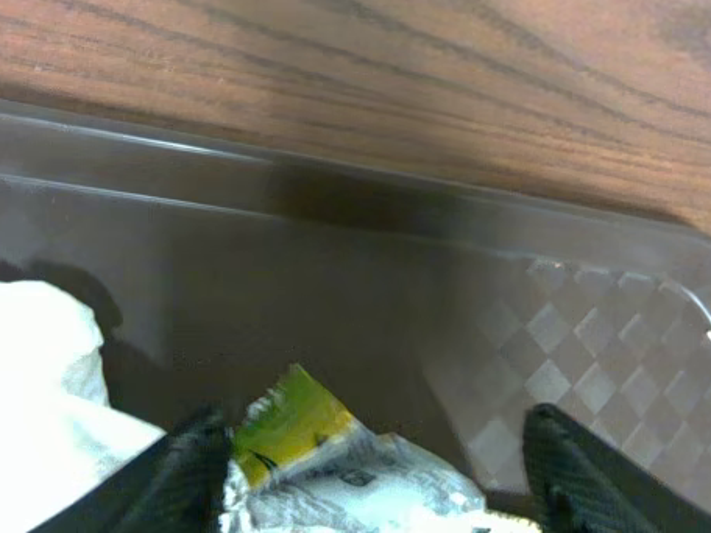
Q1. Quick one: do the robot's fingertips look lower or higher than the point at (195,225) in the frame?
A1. Lower

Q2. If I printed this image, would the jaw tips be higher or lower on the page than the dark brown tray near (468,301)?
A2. Lower

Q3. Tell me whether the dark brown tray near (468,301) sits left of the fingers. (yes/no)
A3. No

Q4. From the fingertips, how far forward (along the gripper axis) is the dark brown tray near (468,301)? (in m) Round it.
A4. ~0.06 meters

